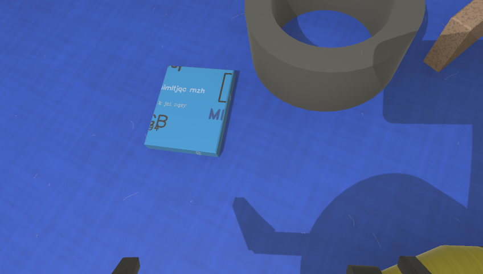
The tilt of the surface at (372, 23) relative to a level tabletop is 90°.
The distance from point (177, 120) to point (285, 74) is 3.2 in.
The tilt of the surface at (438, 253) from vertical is 20°.
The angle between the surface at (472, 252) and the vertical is 30°.
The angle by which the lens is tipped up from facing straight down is 24°.
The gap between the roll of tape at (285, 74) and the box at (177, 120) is 0.6 in.
